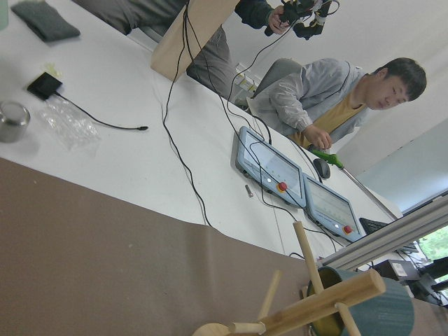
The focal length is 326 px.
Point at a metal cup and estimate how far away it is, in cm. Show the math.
Position in the image: (13, 121)
Edge pixels: (15, 101), (15, 141)
Size in pixels = 141 - 101 = 40 px
True size: about 7.1 cm
Distance = focal length * true size / size in pixels = 326 * 7.1 / 40 = 57.9 cm
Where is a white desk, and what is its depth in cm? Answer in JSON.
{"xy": [141, 161], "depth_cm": 78.3}
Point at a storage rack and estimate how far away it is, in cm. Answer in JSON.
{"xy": [329, 301], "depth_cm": 33.4}
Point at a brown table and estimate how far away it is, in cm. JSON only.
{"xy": [106, 266], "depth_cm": 45.8}
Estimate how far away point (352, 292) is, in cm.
31.9
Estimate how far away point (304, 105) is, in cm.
167.2
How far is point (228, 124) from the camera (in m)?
1.168
